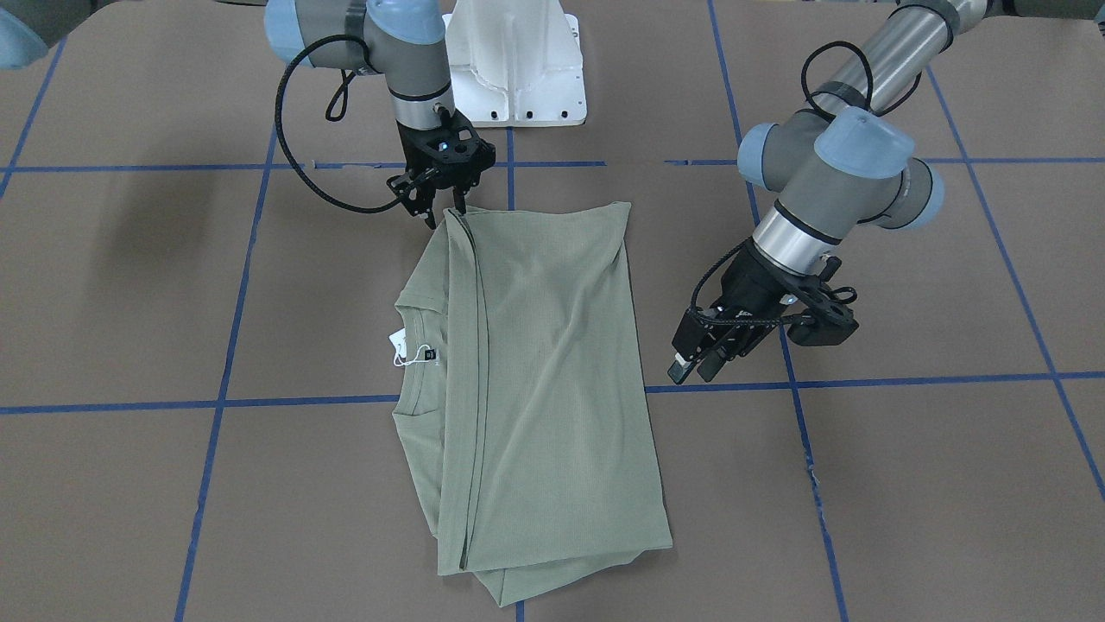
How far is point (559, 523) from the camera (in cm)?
76.3
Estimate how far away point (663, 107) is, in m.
1.07
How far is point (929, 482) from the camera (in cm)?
80.9
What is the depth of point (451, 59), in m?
1.04
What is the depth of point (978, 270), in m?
0.96
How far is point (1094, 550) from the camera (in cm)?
78.1
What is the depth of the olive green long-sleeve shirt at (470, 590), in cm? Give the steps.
Edges: (440, 574), (501, 606)
Real size ≈ 8.2 cm
Apparent size = √((501 - 440)² + (606 - 574)²) = 69 px
Focal length ≈ 600 px
Depth = focal length · real size / apparent size = 600 · 8.2 / 69 = 71.3 cm
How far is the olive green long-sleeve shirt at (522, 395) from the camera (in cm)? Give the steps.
Edges: (498, 206), (546, 584)
Real size ≈ 54.7 cm
Apparent size = √((546 - 498)² + (584 - 206)²) = 381 px
Depth = focal length · real size / apparent size = 600 · 54.7 / 381 = 86.1 cm
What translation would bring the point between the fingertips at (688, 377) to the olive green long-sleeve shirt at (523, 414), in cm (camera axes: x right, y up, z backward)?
-20.2, -6.0, -9.6
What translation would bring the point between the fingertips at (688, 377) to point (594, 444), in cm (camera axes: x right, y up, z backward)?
-10.7, -9.9, -8.6
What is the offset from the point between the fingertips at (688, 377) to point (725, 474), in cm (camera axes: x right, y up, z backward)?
7.1, -14.1, -9.2
